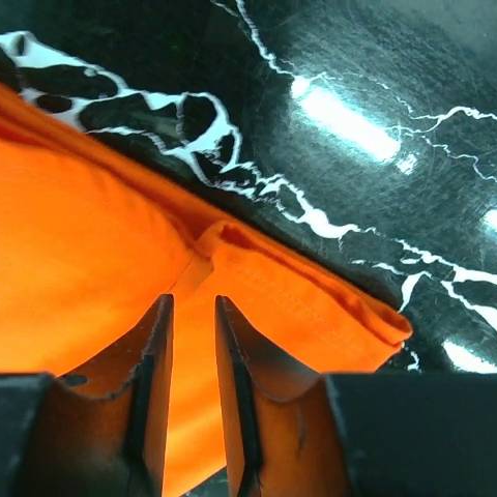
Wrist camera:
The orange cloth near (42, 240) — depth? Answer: 6.4 inches
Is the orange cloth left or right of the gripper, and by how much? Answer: Left by 2.4 inches
